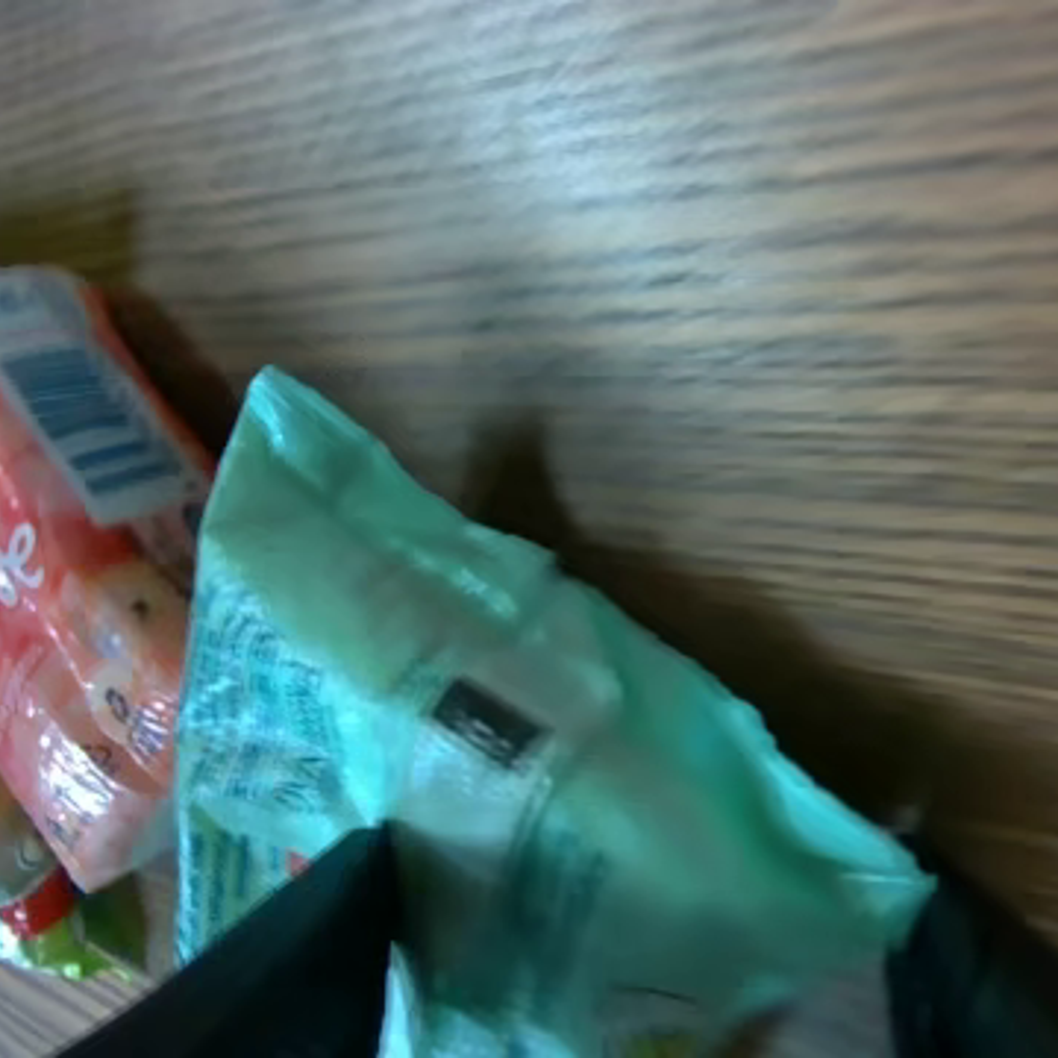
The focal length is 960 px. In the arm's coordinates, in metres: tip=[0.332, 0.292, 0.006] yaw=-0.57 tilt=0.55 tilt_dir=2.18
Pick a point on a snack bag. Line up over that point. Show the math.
Snack bag: pixel (19, 518)
Going straight down, the gripper lands at: (638, 877)
Gap right in the image ≈ -0.080 m
Gap up in the image ≈ 0.029 m
Image right, in the arm's axes = (cos(yaw), sin(yaw)) = (cos(-0.57), sin(-0.57)) = (0.842, -0.540)
Image up, in the arm's axes = (-sin(yaw), cos(yaw)) = (0.540, 0.842)
Move = gap right × image right + gap up × image up = -0.080 × (0.842, -0.540) + 0.029 × (0.540, 0.842) = (-0.052, 0.068) m
New position = tip + move = (0.332, 0.292) + (-0.052, 0.068) = (0.280, 0.360) m
Distance to move = √((-0.052)² + 0.068²) = 0.086 m
Lined up before moving (within 0.02 m)? 0.086 ≥ 0.02, so no
